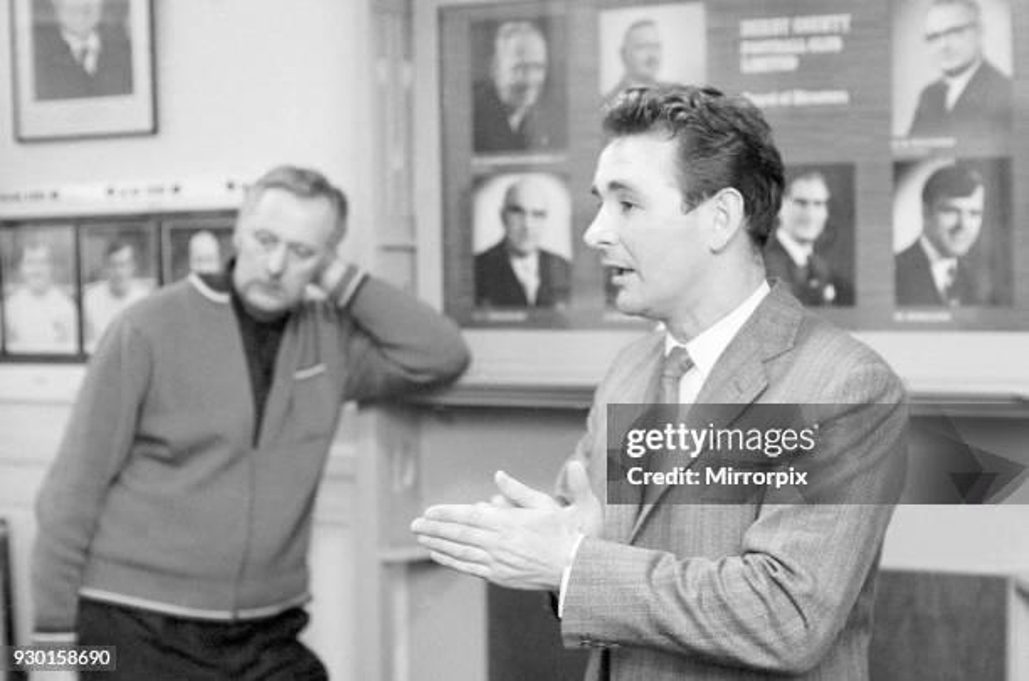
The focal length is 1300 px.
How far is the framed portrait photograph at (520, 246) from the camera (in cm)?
245.3
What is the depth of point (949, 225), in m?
2.090
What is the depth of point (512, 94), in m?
2.430
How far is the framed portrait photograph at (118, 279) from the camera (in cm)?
292.6
